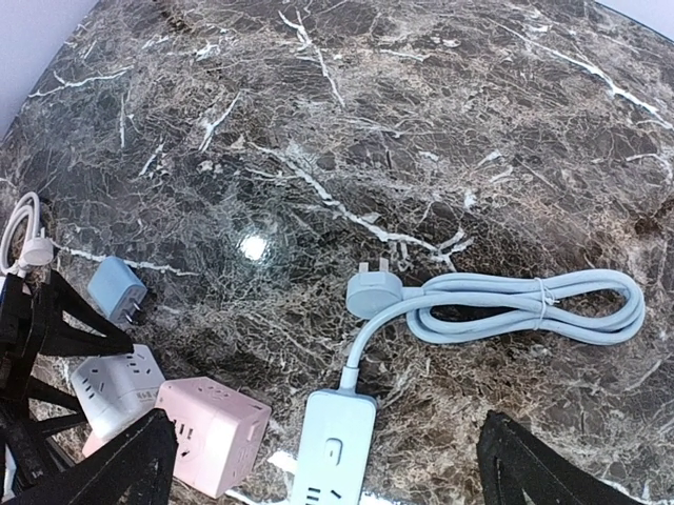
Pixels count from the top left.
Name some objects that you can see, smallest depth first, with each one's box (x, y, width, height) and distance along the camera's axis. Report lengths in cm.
1. pink cube power socket: [156, 378, 115, 121]; 18.7 cm
2. white plug with cable: [291, 260, 355, 245]; 20.3 cm
3. blue charger adapter: [87, 257, 60, 69]; 26.5 cm
4. white plug with cable: [0, 191, 54, 87]; 30.0 cm

